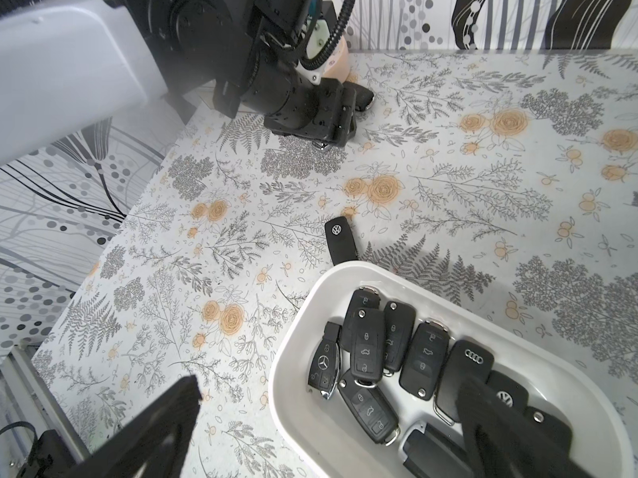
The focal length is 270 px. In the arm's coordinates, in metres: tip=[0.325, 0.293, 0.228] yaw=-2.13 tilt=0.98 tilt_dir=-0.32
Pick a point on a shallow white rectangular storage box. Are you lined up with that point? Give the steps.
Shallow white rectangular storage box: pixel (316, 424)
Going straight down, the gripper lands at: (397, 389)
Error right in the image ≈ -0.082 m
Error up in the image ≈ -0.030 m
Image right, in the arm's axes = (cos(yaw), sin(yaw)) = (cos(-2.13), sin(-2.13)) = (-0.531, -0.848)
Image up, in the arm's axes = (-sin(yaw), cos(yaw)) = (0.848, -0.531)
Move = error right × image right + error up × image up = -0.082 × (-0.531, -0.848) + (-0.030) × (0.848, -0.531) = (0.018, 0.085) m
Goal = tip + move = (0.325, 0.293) + (0.018, 0.085) = (0.343, 0.378) m
Length of the move = √(0.018² + 0.085²) = 0.087 m
Lined up (within 0.02 m)? 0.087 ≥ 0.02, so no
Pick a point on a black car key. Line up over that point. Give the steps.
Black car key: pixel (428, 347)
Going straight down, the gripper lands at: (397, 389)
Error right in the image ≈ 0.035 m
Error up in the image ≈ 0.034 m
Image right, in the arm's axes = (cos(yaw), sin(yaw)) = (cos(-2.13), sin(-2.13)) = (-0.531, -0.848)
Image up, in the arm's axes = (-sin(yaw), cos(yaw)) = (0.848, -0.531)
Move = error right × image right + error up × image up = 0.035 × (-0.531, -0.848) + 0.034 × (0.848, -0.531) = (0.010, -0.048) m
Goal = tip + move = (0.325, 0.293) + (0.010, -0.048) = (0.335, 0.245) m
Length of the move = √(0.010² + (-0.048)²) = 0.049 m
Lined up before the move (within 0.02 m)? 0.049 ≥ 0.02, so no
